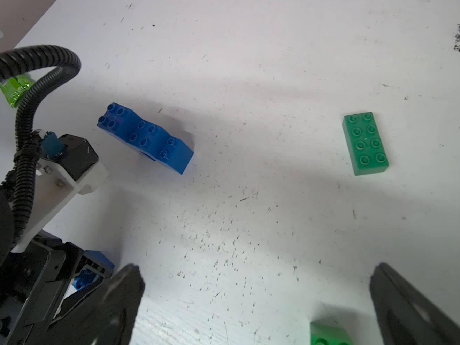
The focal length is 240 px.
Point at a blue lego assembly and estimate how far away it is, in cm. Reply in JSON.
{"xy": [145, 136], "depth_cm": 26.9}
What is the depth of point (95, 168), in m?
0.229
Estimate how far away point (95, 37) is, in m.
0.470
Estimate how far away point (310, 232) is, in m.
0.250
